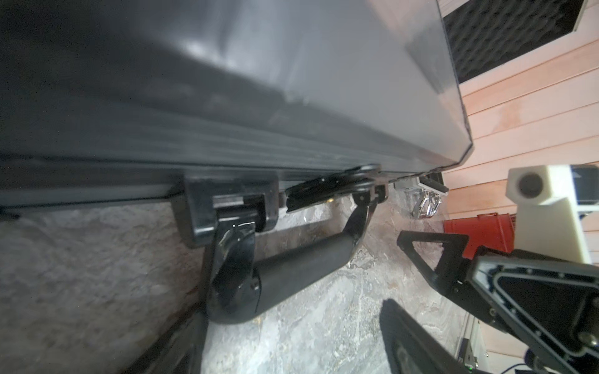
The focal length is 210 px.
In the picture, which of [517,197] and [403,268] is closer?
[517,197]

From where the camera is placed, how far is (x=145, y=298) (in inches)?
3.34

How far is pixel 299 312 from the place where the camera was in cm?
14.0

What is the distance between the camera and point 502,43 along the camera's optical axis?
0.351 metres

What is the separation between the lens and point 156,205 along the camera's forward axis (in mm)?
94

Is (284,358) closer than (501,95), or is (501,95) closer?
(284,358)

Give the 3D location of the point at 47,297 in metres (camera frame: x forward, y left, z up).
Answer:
(0.067, 0.080, -0.032)

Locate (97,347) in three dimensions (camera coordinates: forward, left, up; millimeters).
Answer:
(73, 69, -51)

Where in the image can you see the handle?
[301,265]

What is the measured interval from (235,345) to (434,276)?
0.707 ft

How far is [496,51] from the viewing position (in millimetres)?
365

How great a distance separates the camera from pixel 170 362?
66mm

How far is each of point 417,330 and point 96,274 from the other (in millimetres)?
116

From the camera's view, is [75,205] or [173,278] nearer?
[75,205]

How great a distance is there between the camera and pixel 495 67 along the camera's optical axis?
0.384 meters

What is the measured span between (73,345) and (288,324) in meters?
0.098

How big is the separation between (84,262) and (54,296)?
0.011 metres

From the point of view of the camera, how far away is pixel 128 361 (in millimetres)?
77
